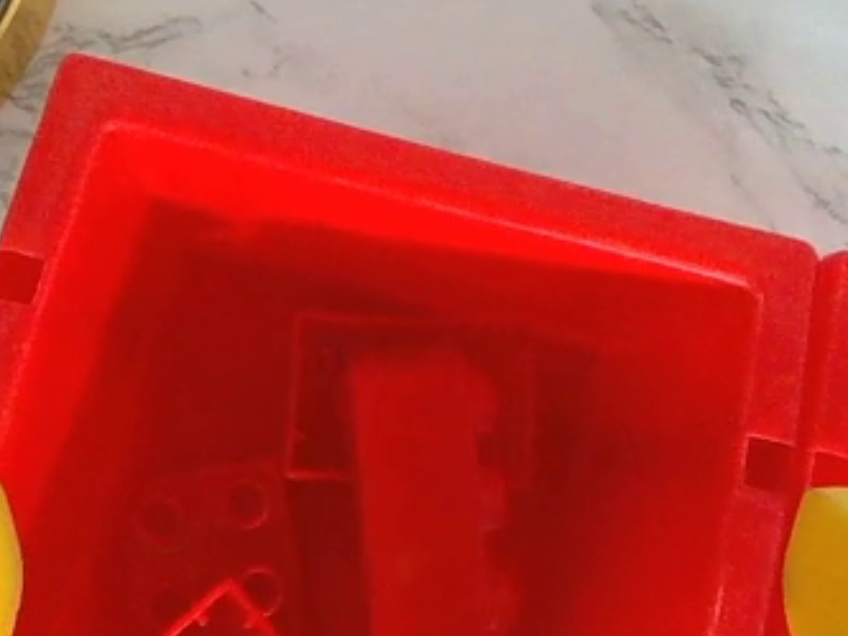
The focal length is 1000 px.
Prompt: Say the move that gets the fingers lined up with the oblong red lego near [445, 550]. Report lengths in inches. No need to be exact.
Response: right 0 inches, down 3 inches

